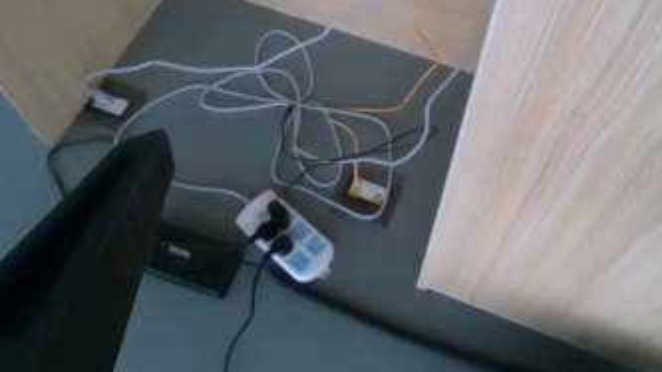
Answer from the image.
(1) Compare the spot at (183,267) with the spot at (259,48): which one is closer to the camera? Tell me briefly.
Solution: The spot at (183,267) is closer.
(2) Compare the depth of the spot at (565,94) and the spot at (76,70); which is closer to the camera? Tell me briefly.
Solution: It looks like the spot at (565,94) is nearer.
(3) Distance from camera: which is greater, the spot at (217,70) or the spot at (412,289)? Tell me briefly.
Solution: The spot at (217,70) is more distant.
